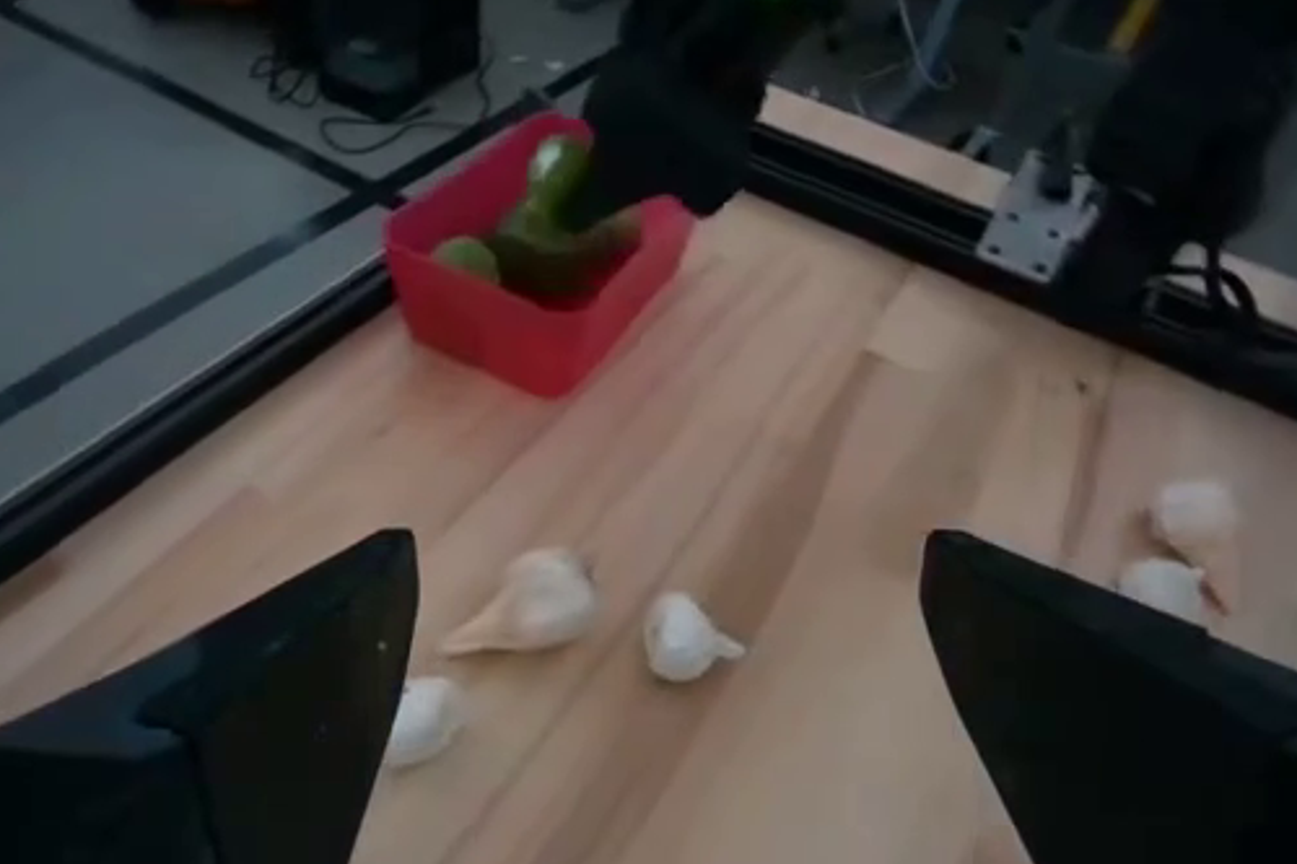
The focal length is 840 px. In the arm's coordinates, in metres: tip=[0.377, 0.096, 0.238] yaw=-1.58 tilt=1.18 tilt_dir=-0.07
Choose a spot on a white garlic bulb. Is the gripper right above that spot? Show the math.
White garlic bulb: pixel (688, 642)
Spot straight below the gripper: below the picture
Error right in the picture ≈ 0.053 m
Error up in the picture ≈ 0.123 m
Picture right, in the arm's axes = (cos(yaw), sin(yaw)) = (cos(-1.58), sin(-1.58)) = (-0.009, -1.000)
Picture up, in the arm's axes = (-sin(yaw), cos(yaw)) = (1.000, -0.009)
Move = error right · picture right + error up · picture up = 0.053 · (-0.009, -1.000) + 0.123 · (1.000, -0.009) = (0.123, -0.054) m
Target = tip + move = (0.377, 0.096) + (0.123, -0.054) = (0.500, 0.042) m
Length of the move = √(0.123² + (-0.054)²) = 0.134 m
Lined up (within 0.02 m)? 0.134 ≥ 0.02, so no
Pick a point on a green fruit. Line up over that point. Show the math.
Green fruit: pixel (463, 252)
Spot straight below the gripper: below the picture
Error right in the picture ≈ -0.064 m
Error up in the picture ≈ 0.327 m
Picture right, in the arm's axes = (cos(yaw), sin(yaw)) = (cos(-1.58), sin(-1.58)) = (-0.009, -1.000)
Picture up, in the arm's axes = (-sin(yaw), cos(yaw)) = (1.000, -0.009)
Move = error right · picture right + error up · picture up = -0.064 · (-0.009, -1.000) + 0.327 · (1.000, -0.009) = (0.328, 0.061) m
Target = tip + move = (0.377, 0.096) + (0.328, 0.061) = (0.705, 0.157) m
Length of the move = √(0.328² + 0.061²) = 0.334 m
Lined up to begin with (within 0.02 m)? 0.334 ≥ 0.02, so no
